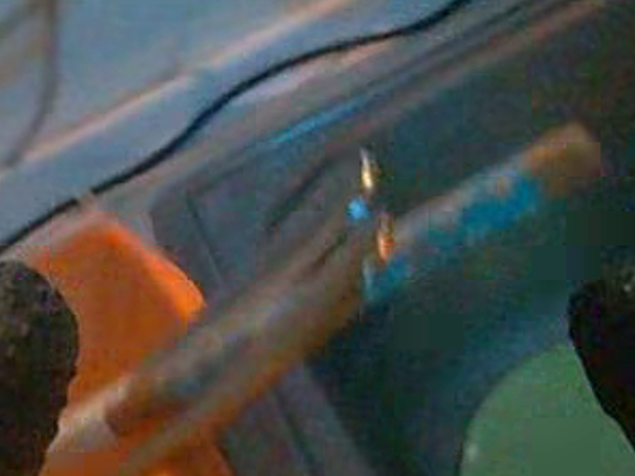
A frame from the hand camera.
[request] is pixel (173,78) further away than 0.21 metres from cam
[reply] yes
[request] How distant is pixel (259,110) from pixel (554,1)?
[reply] approximately 0.166 metres
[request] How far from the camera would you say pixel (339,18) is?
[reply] approximately 0.499 metres
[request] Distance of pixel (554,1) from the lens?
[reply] approximately 0.452 metres
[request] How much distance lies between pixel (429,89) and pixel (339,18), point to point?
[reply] approximately 0.092 metres
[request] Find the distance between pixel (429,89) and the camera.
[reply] approximately 0.436 metres
